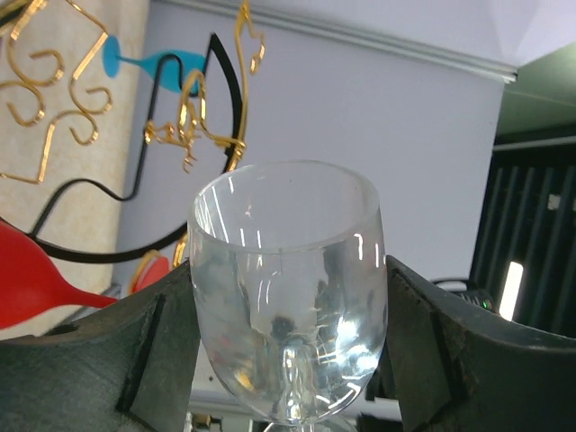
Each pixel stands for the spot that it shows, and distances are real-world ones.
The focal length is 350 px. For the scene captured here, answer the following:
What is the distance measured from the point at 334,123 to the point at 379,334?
84.7 cm

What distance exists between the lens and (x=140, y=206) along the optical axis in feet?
2.90

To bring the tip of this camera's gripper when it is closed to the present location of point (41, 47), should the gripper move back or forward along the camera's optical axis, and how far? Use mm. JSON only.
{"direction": "forward", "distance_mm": 311}

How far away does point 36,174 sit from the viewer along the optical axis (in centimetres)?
49.3

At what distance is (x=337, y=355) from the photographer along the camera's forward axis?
10.5 cm

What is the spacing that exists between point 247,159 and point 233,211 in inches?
31.08

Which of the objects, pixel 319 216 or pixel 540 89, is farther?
pixel 540 89

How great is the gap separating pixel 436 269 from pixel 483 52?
574 millimetres

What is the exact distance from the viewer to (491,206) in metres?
2.83

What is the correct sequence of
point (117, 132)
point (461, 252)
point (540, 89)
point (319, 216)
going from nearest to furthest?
point (319, 216)
point (117, 132)
point (461, 252)
point (540, 89)

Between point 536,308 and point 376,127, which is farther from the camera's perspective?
point 536,308

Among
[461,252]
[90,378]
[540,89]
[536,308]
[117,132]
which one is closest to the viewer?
[90,378]

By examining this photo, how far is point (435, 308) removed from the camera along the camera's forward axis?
8.8 centimetres

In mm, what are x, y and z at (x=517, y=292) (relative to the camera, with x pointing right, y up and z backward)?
(1618, -541, -2498)

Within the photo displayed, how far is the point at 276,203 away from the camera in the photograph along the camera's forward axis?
13.5 cm

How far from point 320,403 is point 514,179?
3.15 m

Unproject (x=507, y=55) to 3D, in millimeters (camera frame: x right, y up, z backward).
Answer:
(531, 399, -860)

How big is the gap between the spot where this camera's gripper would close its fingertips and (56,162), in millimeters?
540

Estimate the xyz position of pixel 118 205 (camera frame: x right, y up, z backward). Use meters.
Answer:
(-0.405, 0.025, -0.814)

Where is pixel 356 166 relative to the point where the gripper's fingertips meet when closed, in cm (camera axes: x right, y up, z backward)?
(16.9, 15.0, -77.9)

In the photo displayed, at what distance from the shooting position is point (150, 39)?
2.780 feet

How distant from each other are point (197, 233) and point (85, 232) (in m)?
0.69

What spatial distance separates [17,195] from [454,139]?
37.58 inches

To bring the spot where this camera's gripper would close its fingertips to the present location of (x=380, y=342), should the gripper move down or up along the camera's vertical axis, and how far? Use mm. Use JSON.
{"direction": "down", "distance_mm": 24}

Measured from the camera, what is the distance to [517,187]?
2.69m

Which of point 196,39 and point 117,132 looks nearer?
point 117,132

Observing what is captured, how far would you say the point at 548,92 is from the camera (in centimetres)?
212.5
